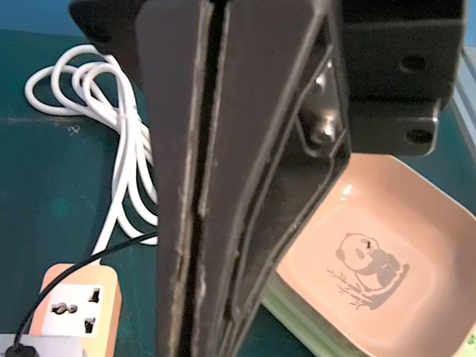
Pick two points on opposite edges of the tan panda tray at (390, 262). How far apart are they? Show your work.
True span: about 12.7 cm
Opposite edges: (346, 340), (445, 195)
Apparent span = sqrt((445 - 346)^2 + (340 - 195)^2) = 176 px
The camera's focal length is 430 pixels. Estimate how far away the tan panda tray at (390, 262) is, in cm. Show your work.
Distance = focal length * true span / apparent span = 430 * 12.7 / 176 = 31.0 cm
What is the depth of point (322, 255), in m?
0.308
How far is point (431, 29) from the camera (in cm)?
10.2
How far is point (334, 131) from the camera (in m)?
0.122
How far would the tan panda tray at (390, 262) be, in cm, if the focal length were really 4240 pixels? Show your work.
Distance = focal length * true span / apparent span = 4240 * 12.7 / 176 = 306.0 cm
